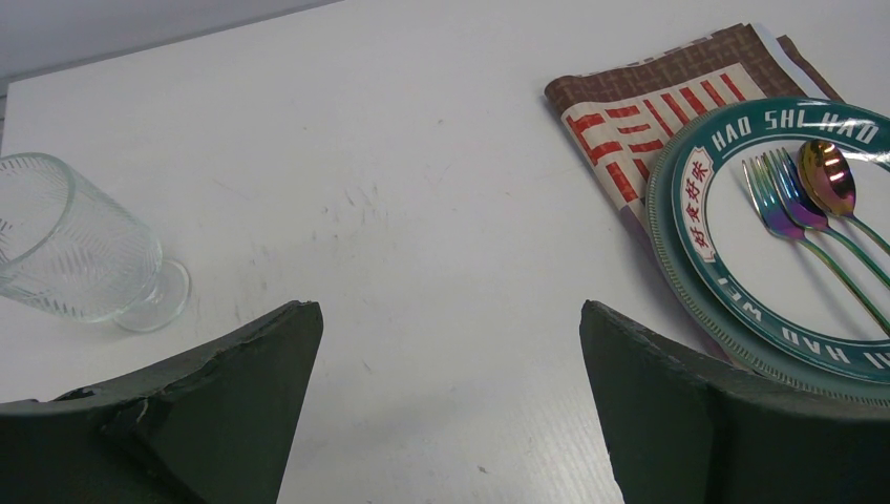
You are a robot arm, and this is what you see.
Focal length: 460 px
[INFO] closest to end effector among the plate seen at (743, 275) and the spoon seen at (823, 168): the plate
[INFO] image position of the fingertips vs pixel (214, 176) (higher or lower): lower
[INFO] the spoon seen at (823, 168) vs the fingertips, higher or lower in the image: higher
